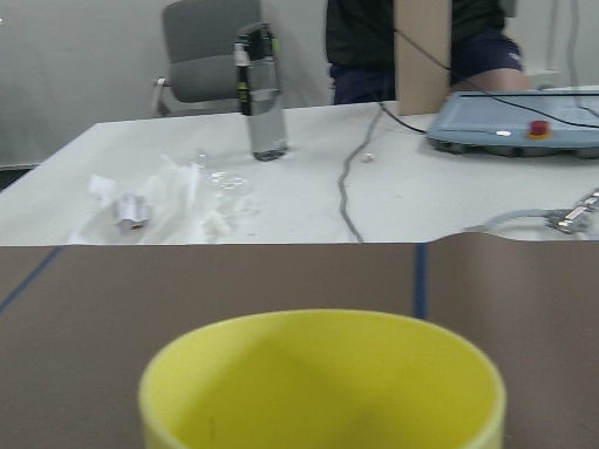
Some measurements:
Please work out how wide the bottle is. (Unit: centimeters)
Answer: 7.3 cm
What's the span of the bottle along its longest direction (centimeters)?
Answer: 24.3 cm
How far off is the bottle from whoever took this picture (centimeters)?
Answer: 96.5 cm
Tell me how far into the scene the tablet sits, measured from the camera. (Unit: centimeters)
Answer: 84.6 cm
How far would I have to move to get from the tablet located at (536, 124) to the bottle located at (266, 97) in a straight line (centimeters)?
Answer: 44.1 cm
